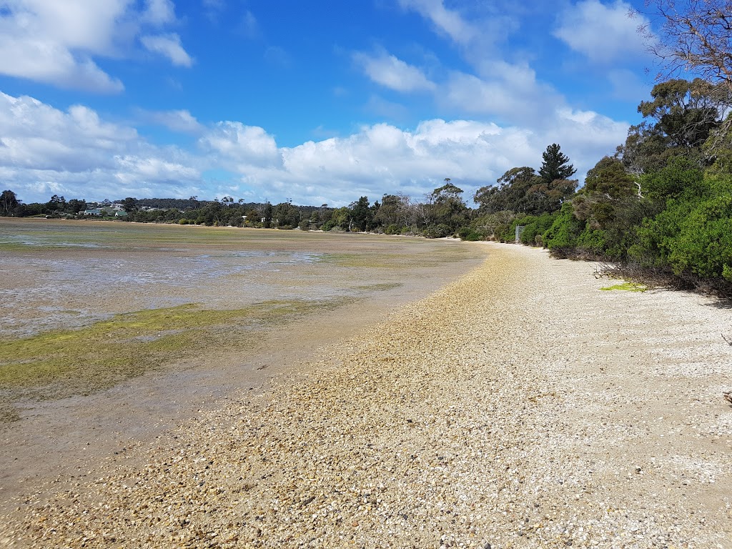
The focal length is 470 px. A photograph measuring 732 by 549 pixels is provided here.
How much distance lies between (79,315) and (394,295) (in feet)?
26.1

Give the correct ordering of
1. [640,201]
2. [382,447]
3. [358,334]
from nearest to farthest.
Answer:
[382,447] → [358,334] → [640,201]

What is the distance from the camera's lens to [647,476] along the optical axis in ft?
11.4

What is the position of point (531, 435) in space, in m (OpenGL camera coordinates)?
(1.49, -1.45, -4.27)

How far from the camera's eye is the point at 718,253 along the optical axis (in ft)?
26.2

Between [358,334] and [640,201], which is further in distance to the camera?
[640,201]

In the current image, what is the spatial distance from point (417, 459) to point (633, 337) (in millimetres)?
4772

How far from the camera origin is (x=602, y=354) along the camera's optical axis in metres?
6.50

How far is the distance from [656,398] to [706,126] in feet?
135

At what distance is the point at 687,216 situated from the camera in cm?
1012

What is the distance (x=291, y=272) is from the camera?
792 inches

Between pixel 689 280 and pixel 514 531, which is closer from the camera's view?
pixel 514 531

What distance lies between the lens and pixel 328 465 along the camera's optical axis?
3.87m

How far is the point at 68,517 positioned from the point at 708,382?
236 inches

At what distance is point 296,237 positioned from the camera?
6675 centimetres

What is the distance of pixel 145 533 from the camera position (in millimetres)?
3104

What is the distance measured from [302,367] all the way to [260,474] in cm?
301

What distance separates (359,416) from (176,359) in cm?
367

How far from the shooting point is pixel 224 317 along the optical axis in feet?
33.9

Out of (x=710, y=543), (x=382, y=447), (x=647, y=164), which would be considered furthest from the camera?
(x=647, y=164)

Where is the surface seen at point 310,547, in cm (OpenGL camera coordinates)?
(-34, -169, -293)

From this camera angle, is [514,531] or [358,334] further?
[358,334]

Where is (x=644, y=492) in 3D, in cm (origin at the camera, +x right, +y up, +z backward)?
(193, -151, -328)
